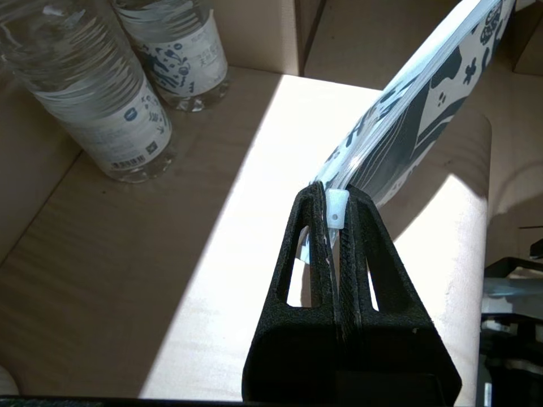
Of the spot at (506, 281) and the spot at (71, 209), nearest the camera position is the spot at (71, 209).
Ranking the spot at (288, 172) and the spot at (539, 376) by depth, the farther comes out as the spot at (539, 376).
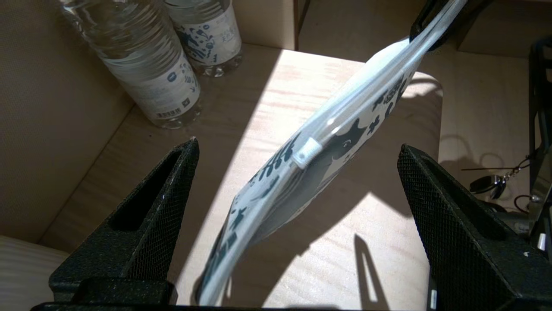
Of the spot at (497, 242) and the spot at (47, 168), nearest the camera position is the spot at (497, 242).
Ranking the spot at (69, 223) and the spot at (275, 84) by depth, the farther comes out as the spot at (275, 84).
